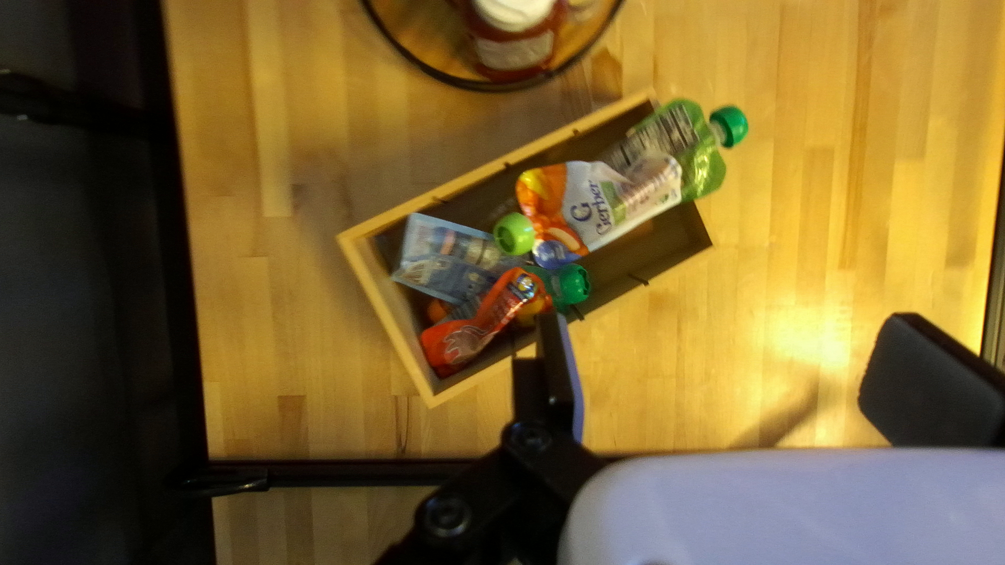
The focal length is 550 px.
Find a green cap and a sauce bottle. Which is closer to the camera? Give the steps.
Green cap: at (727, 116), depth ≈ 42.2 cm
Sauce bottle: at (514, 26), depth ≈ 33.9 cm
Depths: 33.9 < 42.2
Closer to the camera: sauce bottle
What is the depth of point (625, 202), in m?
0.389
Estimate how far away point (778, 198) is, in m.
0.516
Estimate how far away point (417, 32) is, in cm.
48.2
